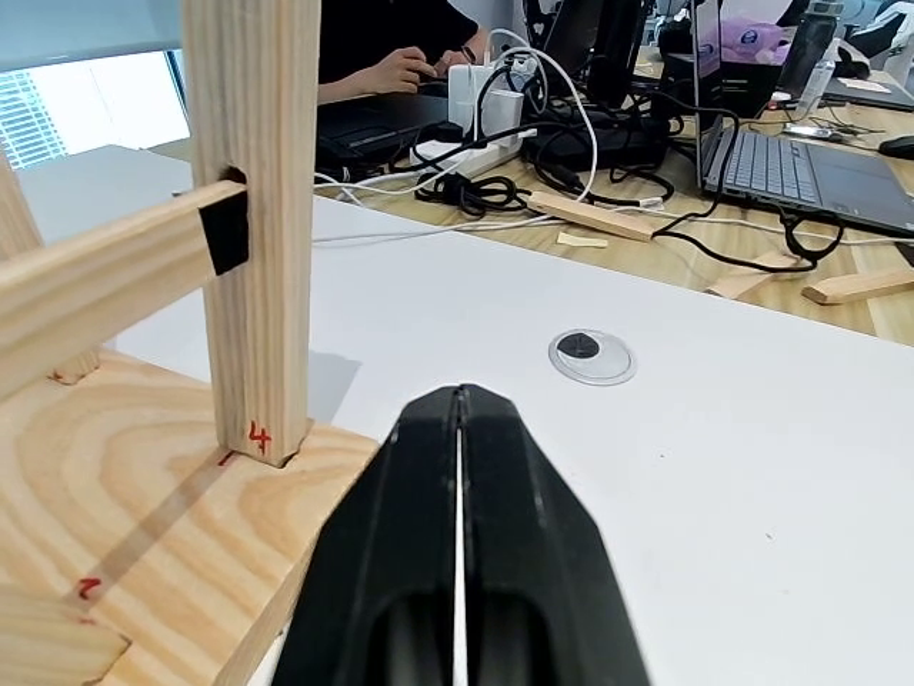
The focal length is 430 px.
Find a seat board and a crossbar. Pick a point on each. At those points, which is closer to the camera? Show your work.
Seat board: at (143, 530), depth ≈ 17.9 cm
Crossbar: at (100, 286), depth ≈ 11.1 cm
Depths: 11.1 < 17.9
Closer: crossbar
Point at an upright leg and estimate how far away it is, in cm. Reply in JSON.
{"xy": [254, 215], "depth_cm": 14.8}
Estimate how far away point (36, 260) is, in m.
0.10
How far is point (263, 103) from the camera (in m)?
0.13
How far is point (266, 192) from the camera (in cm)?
14.4
